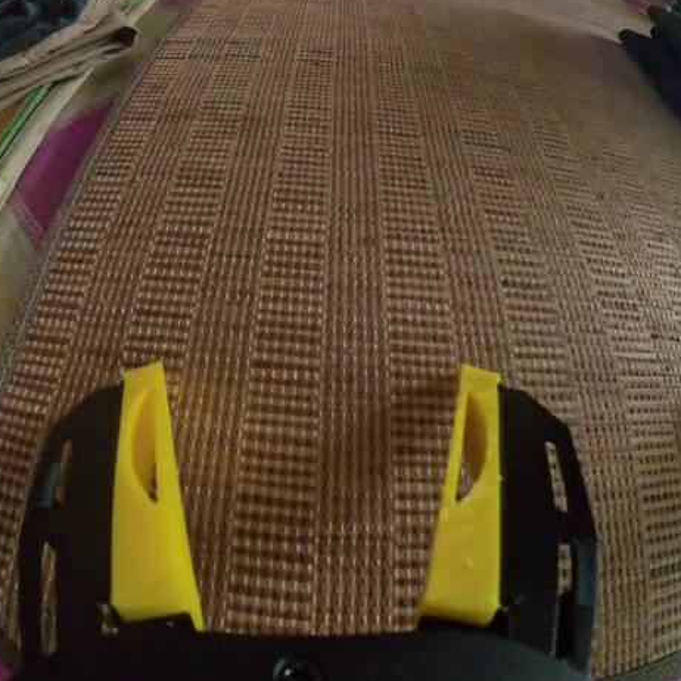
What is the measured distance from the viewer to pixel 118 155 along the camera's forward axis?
26.9 cm

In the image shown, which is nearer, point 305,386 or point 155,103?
point 305,386

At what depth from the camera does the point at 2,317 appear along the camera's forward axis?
21.8 cm

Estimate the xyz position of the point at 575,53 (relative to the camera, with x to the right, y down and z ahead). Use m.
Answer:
(0.328, -0.396, 0.448)

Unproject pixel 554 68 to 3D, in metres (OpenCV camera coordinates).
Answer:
(0.261, -0.327, 0.406)

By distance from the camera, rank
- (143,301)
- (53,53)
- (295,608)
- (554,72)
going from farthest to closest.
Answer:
(554,72) → (53,53) → (143,301) → (295,608)

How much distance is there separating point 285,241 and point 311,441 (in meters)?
0.119

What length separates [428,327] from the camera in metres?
0.221

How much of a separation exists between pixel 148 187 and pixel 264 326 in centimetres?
13.9

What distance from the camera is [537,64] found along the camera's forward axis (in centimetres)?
40.3

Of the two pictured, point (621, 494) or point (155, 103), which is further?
point (155, 103)

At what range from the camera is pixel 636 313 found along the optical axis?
0.790 ft

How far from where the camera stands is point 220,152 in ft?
0.909

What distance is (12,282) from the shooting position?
9.09 inches

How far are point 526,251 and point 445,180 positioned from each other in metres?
0.076

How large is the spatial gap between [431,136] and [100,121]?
0.288 meters

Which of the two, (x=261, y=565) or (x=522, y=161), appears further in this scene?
(x=522, y=161)

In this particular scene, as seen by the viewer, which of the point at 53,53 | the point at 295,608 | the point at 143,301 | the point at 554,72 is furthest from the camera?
the point at 554,72

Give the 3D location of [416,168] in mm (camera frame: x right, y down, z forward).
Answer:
(55, -122, 282)

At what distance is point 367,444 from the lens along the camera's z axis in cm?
18.9

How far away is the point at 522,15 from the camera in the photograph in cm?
49.9

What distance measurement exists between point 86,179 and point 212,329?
16.8 cm

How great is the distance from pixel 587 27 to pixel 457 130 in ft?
1.826
